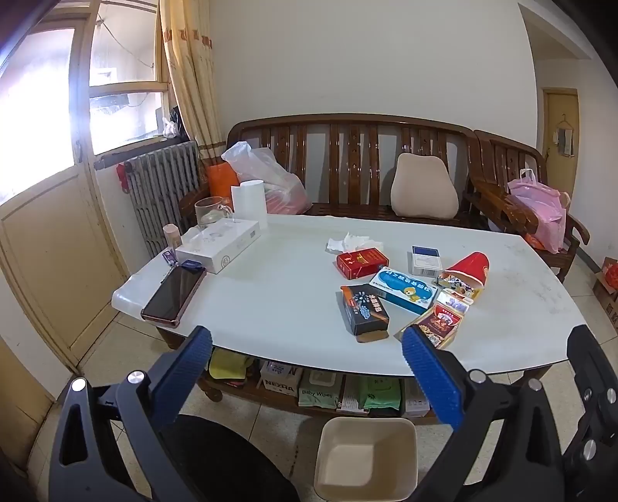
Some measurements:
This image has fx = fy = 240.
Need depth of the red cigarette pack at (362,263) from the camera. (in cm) 43.5 cm
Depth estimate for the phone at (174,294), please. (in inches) 15.1 in
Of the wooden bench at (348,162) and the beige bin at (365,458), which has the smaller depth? The beige bin
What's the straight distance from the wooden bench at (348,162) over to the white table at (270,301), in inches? 47.0 in
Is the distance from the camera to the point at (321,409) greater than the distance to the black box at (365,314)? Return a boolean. True
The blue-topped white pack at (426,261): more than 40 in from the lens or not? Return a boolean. False
